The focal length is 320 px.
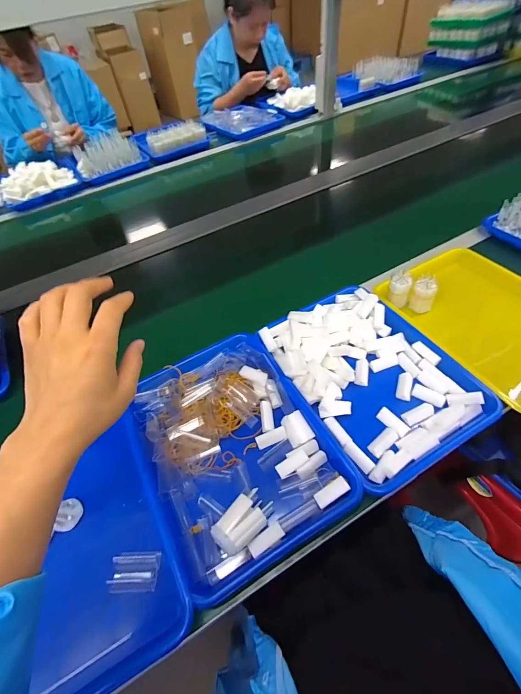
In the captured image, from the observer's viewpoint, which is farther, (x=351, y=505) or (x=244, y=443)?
(x=244, y=443)

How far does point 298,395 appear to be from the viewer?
497 millimetres

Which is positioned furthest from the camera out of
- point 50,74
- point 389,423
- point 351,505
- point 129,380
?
point 50,74

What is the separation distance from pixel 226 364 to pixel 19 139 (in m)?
1.493

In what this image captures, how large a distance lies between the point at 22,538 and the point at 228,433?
30.0 centimetres

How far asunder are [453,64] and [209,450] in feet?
7.803

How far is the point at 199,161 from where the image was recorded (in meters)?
1.296

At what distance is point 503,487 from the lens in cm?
65.4

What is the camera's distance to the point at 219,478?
453 mm

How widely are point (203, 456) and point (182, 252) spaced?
115.5 cm

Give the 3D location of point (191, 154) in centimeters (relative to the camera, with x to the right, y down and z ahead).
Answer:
(-26.8, -74.9, 126.1)

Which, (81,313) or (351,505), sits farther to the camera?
(351,505)

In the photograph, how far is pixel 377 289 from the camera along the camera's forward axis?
0.631 metres

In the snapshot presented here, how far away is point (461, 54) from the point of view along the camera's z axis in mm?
1722

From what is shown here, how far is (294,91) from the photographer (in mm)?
1456

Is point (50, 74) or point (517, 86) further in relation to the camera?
point (517, 86)

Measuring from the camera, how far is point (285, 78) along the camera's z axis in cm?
161.0

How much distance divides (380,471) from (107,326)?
0.373 metres

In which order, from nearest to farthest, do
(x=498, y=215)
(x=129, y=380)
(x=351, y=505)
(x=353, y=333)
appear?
(x=129, y=380), (x=351, y=505), (x=353, y=333), (x=498, y=215)

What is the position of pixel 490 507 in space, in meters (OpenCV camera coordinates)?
(0.492, 0.342, 0.694)

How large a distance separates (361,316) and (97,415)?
0.474m

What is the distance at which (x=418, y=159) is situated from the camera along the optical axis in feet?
6.229

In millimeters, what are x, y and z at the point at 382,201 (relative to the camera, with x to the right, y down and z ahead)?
(790, -942, 2100)
